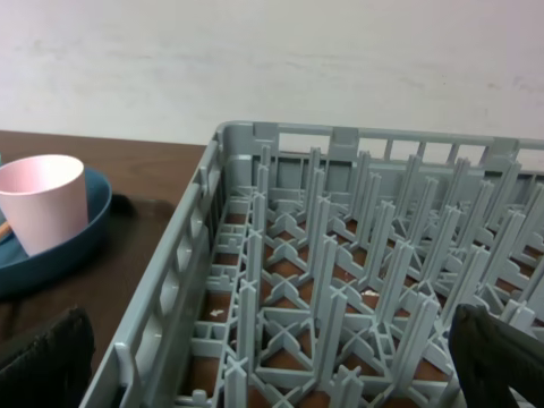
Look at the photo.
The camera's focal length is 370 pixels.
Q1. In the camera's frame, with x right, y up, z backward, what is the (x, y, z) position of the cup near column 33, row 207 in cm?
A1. (-19.2, -0.5, -30.5)

